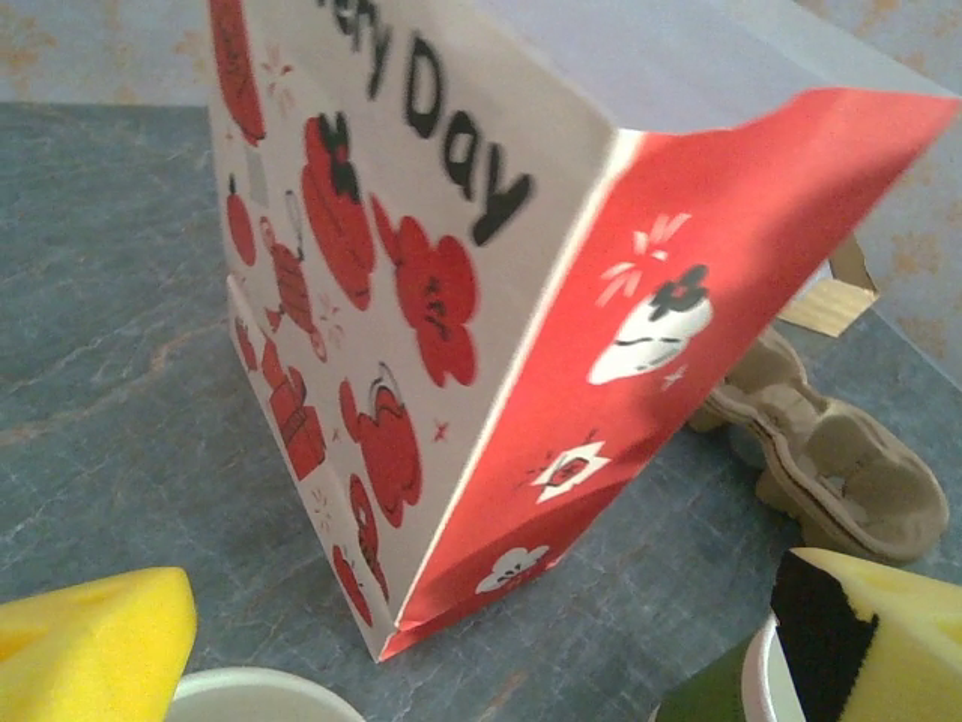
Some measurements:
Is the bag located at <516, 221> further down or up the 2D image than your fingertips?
up
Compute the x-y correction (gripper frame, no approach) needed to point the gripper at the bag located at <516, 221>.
0.005 metres right / 0.050 metres up
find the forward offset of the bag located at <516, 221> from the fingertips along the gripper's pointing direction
0.029 metres
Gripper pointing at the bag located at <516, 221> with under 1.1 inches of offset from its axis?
no
